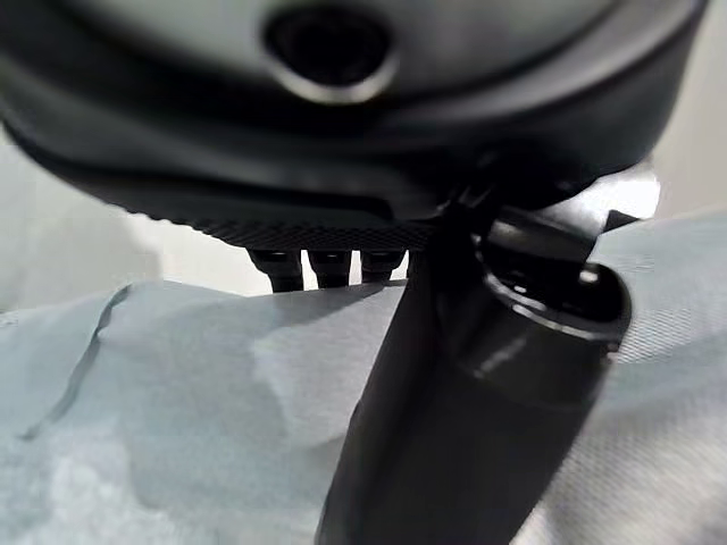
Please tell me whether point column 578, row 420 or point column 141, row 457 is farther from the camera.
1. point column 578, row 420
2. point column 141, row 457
2. point column 141, row 457
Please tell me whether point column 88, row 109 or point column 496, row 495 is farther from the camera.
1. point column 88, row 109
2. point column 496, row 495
2. point column 496, row 495
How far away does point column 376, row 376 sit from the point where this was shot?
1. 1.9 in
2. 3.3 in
2. 3.3 in
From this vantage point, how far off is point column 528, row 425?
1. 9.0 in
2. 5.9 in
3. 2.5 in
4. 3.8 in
3. 2.5 in
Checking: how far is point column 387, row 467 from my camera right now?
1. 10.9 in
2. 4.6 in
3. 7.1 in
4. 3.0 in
4. 3.0 in
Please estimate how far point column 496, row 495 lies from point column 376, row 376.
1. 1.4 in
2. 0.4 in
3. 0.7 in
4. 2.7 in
1. 1.4 in
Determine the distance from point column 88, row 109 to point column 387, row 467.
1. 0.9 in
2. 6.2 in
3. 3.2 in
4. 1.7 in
3. 3.2 in
